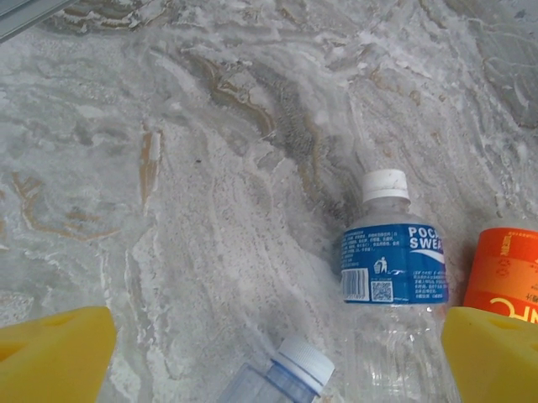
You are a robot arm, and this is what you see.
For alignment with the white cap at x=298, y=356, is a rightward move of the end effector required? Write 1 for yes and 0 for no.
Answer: 1
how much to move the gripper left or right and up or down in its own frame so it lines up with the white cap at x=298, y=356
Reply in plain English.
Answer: To center the white cap at x=298, y=356 on the tool axis, the gripper moves 1.2 cm right and 8.1 cm down.
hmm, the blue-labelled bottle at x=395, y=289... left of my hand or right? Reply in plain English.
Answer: From what I can see, right.
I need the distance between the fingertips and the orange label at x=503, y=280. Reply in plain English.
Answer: It measures 21.5 cm.
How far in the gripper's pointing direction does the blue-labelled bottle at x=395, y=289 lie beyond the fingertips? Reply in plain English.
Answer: 8.1 cm or so.
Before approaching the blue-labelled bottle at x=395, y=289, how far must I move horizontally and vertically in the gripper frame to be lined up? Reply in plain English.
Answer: Move the gripper 6.8 cm right and 5.5 cm down.
